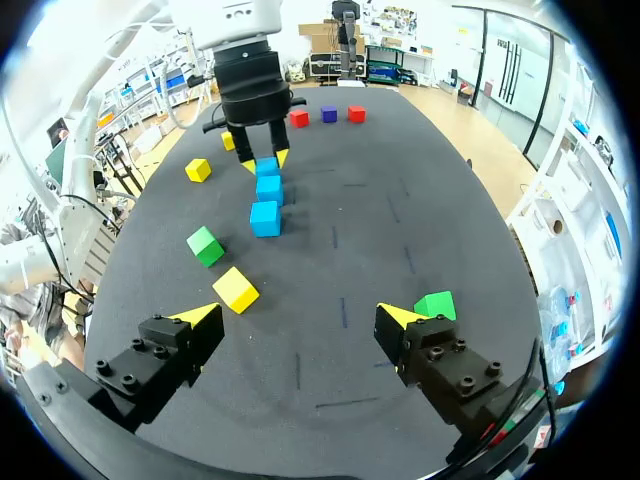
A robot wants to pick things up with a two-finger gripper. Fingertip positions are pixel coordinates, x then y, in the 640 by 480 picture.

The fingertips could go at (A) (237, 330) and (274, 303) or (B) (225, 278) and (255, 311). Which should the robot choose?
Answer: B

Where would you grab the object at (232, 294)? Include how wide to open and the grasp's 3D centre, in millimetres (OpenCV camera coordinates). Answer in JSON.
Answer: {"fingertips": [[233, 330], [256, 263]], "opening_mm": 76, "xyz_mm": [-62, 64, 202]}

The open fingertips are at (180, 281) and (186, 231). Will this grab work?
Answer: No

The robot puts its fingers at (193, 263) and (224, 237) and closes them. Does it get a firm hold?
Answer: Yes

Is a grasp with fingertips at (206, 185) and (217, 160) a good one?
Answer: No

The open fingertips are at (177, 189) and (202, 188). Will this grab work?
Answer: No

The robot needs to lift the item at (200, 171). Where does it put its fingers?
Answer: [[185, 173], [206, 183]]

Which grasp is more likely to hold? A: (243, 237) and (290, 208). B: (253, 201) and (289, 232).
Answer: A

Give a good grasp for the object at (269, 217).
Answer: [[247, 224], [289, 222]]

